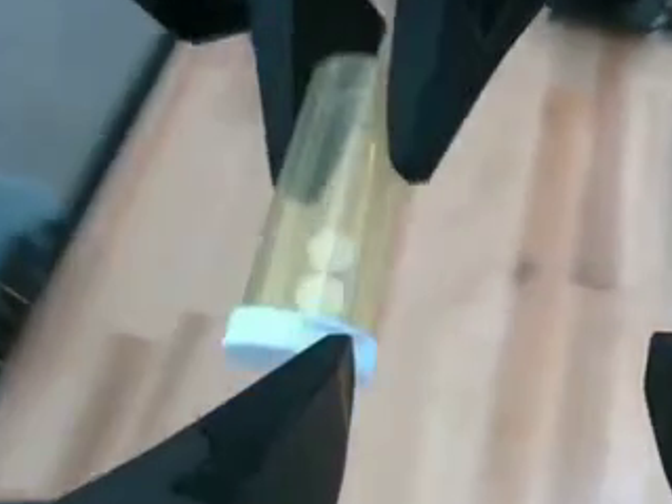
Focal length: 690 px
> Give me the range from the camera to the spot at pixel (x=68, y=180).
Roughly 55.3 centimetres.
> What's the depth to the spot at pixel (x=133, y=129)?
57.3 centimetres from the camera.
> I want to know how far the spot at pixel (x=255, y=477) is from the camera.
6.7 centimetres or so.
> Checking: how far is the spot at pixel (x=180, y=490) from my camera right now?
The depth is 6.3 centimetres.
